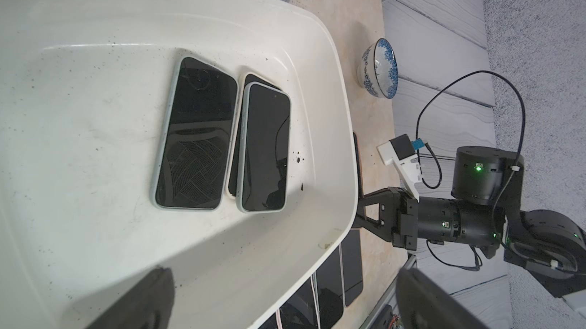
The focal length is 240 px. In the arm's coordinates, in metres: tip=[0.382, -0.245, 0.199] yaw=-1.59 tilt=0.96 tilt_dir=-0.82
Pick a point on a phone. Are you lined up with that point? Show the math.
Phone: pixel (195, 140)
Where the gripper would land if lowered straight down: (135, 214)
Gap right in the picture ≈ 0.050 m
Gap up in the picture ≈ 0.066 m
Picture right, in the arm's axes = (cos(yaw), sin(yaw)) = (cos(-1.59), sin(-1.59)) = (-0.019, -1.000)
Picture up, in the arm's axes = (-sin(yaw), cos(yaw)) = (1.000, -0.019)
Move = gap right × picture right + gap up × picture up = 0.050 × (-0.019, -1.000) + 0.066 × (1.000, -0.019) = (0.065, -0.051) m
Target = tip + move = (0.382, -0.245) + (0.065, -0.051) = (0.447, -0.296) m
Length of the move = √(0.065² + (-0.051)²) = 0.083 m
Lined up (within 0.02 m)? 0.083 ≥ 0.02, so no
